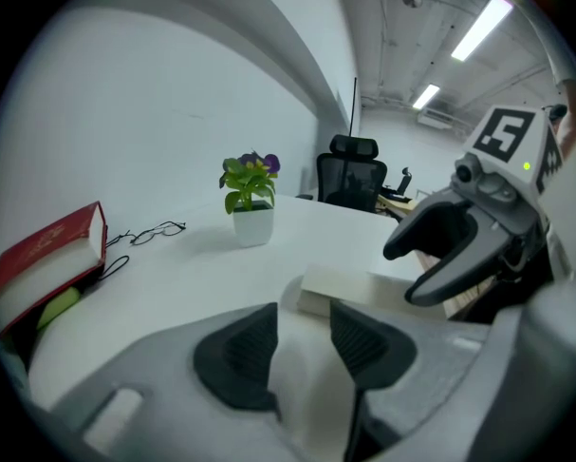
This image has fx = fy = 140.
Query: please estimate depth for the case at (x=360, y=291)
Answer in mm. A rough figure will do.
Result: 123 millimeters
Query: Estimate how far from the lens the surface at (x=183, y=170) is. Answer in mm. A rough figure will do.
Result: 333 millimeters
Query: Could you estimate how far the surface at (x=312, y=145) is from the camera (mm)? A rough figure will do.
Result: 1044 millimeters
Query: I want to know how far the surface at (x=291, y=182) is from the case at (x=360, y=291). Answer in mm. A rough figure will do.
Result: 872 millimeters
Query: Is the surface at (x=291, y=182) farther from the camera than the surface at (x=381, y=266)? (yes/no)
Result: yes
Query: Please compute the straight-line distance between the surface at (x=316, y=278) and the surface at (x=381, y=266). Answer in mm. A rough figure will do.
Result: 139 millimeters
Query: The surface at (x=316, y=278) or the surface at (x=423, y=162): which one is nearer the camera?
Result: the surface at (x=316, y=278)
